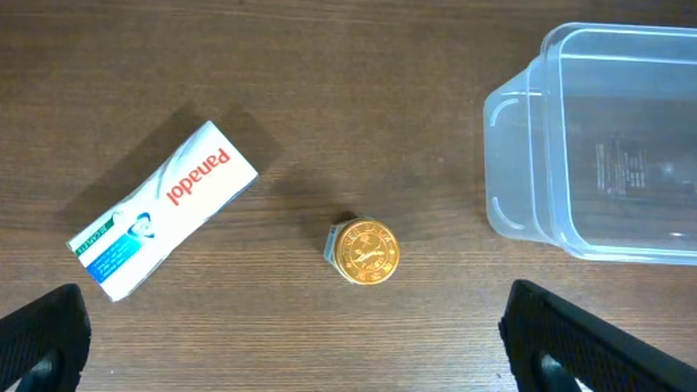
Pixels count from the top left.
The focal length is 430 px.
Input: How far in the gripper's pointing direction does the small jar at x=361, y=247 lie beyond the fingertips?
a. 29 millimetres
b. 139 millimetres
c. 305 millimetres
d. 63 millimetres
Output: b
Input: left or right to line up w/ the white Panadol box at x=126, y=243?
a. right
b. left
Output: b
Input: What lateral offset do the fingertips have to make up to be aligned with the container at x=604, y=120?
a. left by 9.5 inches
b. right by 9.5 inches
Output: b
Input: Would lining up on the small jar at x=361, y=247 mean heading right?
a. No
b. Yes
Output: b
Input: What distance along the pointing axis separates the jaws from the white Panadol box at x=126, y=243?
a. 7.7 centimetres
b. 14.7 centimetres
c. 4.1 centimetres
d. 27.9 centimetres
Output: b
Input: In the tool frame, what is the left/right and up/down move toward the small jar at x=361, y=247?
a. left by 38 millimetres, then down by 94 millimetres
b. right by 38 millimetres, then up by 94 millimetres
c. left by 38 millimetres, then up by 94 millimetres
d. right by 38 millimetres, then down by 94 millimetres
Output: d
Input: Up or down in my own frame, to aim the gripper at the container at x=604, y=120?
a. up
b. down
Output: b
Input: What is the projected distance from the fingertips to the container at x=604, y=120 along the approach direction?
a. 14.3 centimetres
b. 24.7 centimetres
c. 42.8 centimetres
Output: b
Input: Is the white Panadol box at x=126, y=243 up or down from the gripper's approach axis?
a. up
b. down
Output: b
